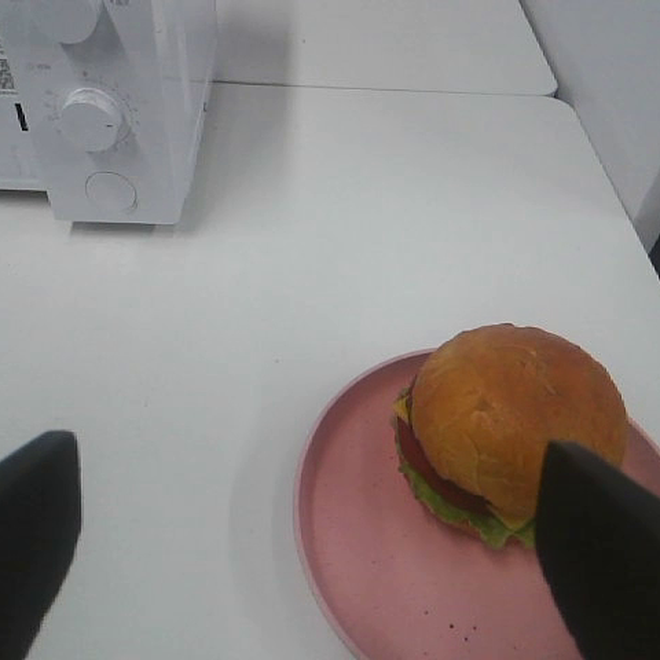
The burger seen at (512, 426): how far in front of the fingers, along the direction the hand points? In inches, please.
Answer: 5.9 inches
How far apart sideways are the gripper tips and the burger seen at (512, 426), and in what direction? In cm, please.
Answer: right: 8.5 centimetres
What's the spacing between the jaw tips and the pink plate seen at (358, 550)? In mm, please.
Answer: 236 millimetres
